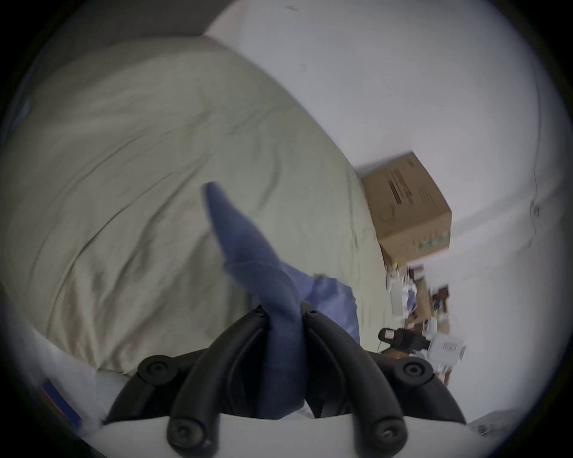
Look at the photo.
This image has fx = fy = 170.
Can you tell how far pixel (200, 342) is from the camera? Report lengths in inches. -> 6.0 inches
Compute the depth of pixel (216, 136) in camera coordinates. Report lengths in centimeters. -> 27.7 centimeters
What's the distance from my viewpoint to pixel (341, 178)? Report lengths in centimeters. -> 77.0 centimeters
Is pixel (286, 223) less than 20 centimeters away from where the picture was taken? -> no
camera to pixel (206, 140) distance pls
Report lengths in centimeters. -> 25.5 centimeters
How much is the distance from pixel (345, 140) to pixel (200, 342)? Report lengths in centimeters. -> 123.6 centimeters
